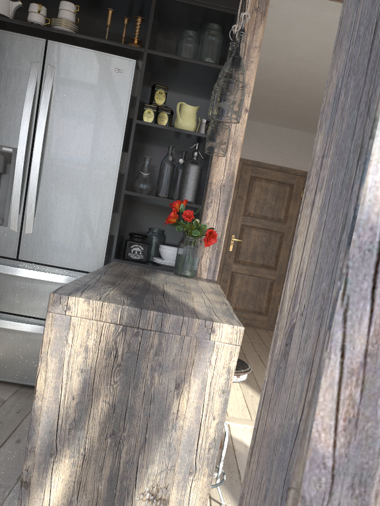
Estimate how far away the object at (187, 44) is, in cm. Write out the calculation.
Edge pixels: (190, 30), (186, 57)
Actual span ≈ 15.9 cm
Apparent span = √((190 - 186)² + (57 - 30)²) = 27 px
Focal length ≈ 580 px
Distance = focal length · actual span / apparent span = 580 · 15.9 / 27 = 341.6 cm
